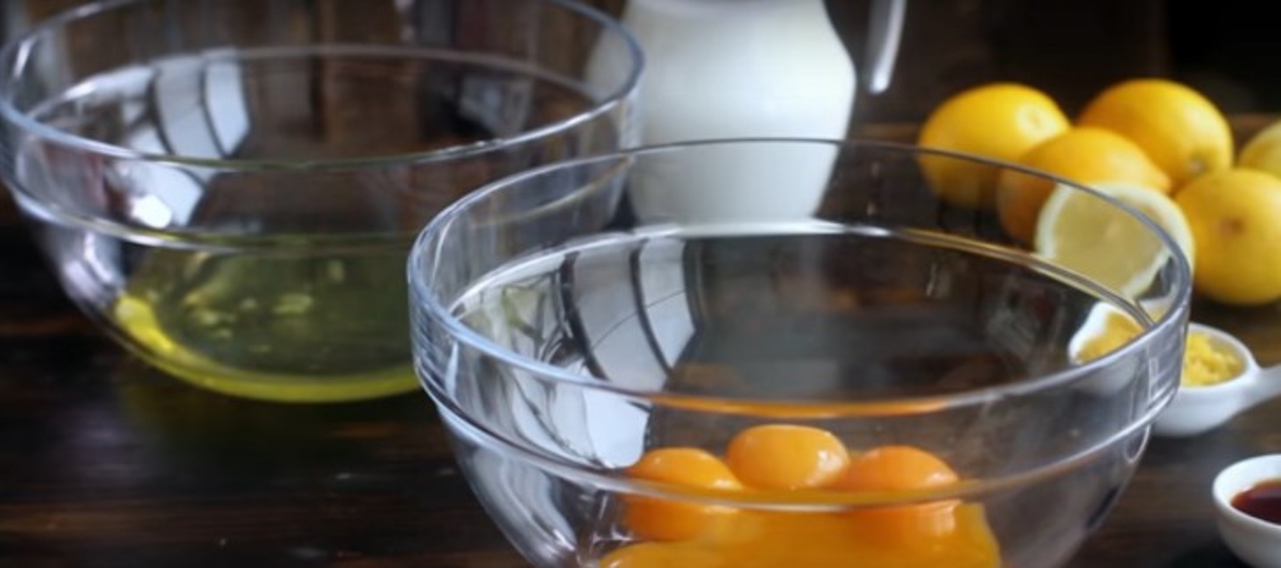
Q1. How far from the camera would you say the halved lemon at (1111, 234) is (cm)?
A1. 102.1

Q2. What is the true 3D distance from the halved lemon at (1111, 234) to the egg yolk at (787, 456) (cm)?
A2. 19.4

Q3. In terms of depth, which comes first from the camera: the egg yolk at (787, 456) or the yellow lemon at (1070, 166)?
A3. egg yolk

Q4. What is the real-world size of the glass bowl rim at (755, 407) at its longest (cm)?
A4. 24.3

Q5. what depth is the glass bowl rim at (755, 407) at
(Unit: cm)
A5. 83.2

